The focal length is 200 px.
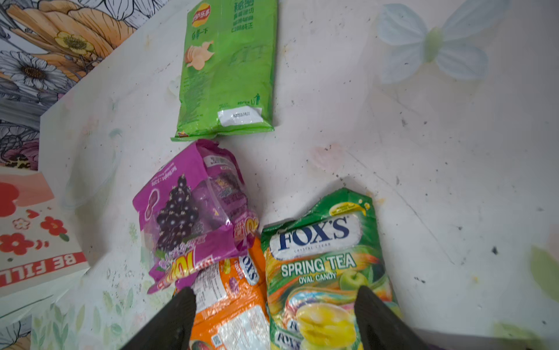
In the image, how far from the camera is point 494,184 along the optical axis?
16.3 cm

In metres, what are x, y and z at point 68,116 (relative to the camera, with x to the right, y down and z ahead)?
(-0.548, -0.174, 0.524)

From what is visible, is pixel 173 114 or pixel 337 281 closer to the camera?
pixel 337 281

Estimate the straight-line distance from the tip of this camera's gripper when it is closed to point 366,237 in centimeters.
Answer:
12.3

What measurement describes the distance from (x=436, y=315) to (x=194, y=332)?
0.836ft

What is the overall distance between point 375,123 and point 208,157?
184 millimetres

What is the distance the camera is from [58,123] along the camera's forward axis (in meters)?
0.547

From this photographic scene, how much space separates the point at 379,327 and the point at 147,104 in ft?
1.510

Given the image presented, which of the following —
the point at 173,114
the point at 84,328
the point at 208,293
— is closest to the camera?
the point at 208,293

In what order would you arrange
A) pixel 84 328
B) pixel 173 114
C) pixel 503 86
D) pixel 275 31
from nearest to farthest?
pixel 503 86 → pixel 275 31 → pixel 173 114 → pixel 84 328

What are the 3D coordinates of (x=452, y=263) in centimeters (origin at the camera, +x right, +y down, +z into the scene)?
(15.5, 6.3, 17.0)

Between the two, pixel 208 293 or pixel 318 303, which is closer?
pixel 318 303

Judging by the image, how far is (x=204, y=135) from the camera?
29.0 cm

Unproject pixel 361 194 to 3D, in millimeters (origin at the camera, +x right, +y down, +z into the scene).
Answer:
(88, 9, 197)

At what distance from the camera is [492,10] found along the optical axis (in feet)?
0.569

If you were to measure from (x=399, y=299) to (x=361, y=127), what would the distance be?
0.533 feet

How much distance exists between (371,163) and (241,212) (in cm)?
14.4

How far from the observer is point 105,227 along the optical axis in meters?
0.403

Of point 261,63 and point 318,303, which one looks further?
point 261,63

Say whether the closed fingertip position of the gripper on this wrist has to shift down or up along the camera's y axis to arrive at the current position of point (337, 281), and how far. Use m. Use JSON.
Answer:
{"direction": "down", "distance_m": 0.032}

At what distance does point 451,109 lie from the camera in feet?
0.588

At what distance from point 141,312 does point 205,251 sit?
0.261m

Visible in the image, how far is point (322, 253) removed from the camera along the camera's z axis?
0.619 ft

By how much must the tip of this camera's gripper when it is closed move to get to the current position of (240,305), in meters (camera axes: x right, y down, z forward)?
(-0.036, 0.077, 0.128)

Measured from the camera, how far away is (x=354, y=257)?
6.95 inches

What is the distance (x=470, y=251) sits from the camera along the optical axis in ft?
0.543

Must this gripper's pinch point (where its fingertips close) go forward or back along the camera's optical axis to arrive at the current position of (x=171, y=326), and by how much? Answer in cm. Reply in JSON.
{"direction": "back", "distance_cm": 2.4}
